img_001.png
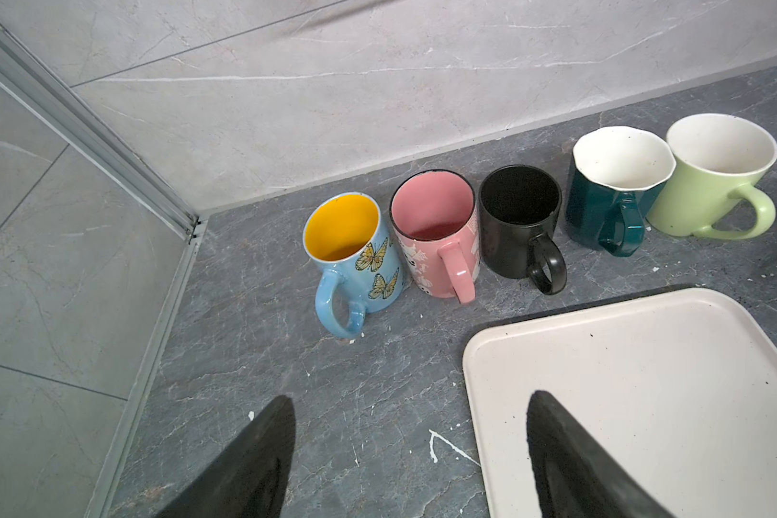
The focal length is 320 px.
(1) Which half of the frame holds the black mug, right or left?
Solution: right
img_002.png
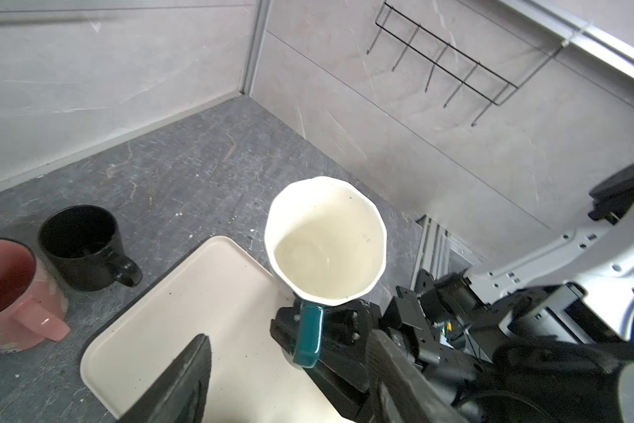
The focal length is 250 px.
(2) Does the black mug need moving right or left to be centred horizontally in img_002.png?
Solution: right
